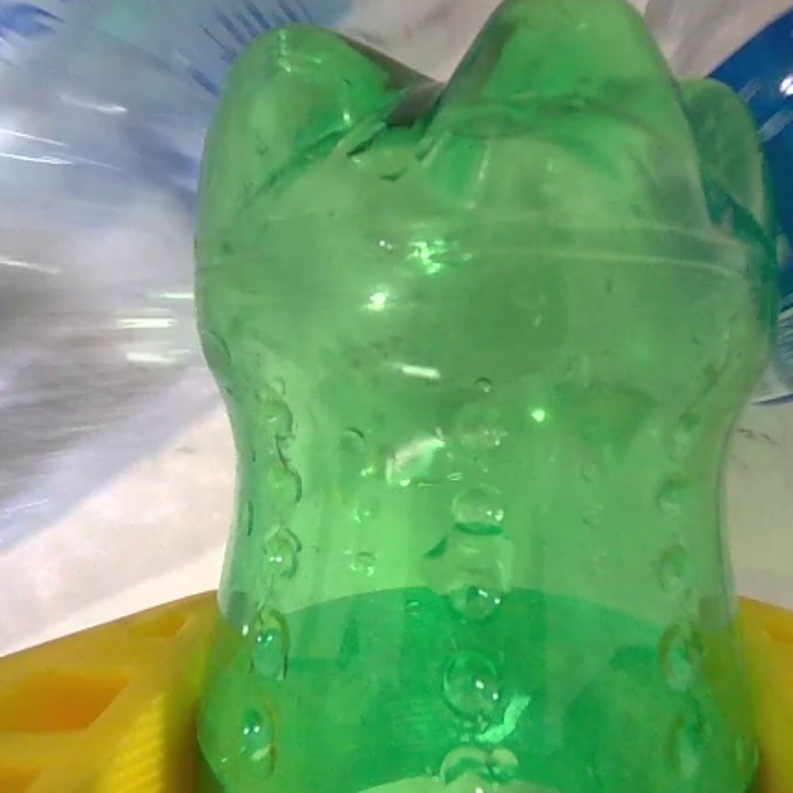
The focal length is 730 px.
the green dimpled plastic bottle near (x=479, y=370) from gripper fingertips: 1.8 in
